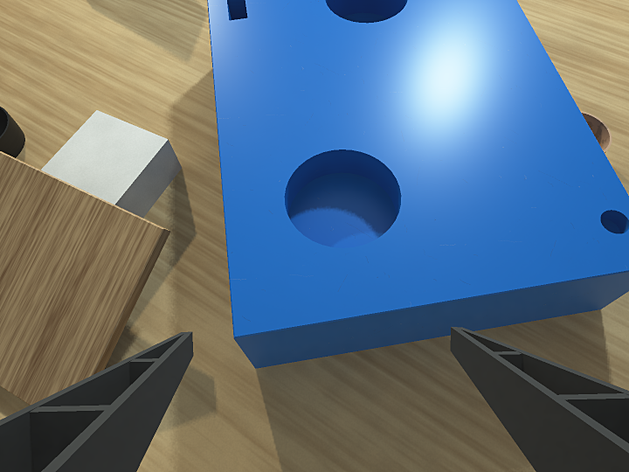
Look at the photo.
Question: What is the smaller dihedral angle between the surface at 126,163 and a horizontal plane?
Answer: 0°

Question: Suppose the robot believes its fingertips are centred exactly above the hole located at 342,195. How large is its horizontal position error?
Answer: 7.2cm

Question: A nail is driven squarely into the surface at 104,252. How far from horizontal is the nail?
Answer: 70°

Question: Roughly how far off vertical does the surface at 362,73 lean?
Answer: 90°

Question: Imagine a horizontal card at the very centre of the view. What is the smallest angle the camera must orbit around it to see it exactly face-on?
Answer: 28°

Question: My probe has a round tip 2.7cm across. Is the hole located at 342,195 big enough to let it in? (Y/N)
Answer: Y

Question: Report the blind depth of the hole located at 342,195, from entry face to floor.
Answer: 1.8cm

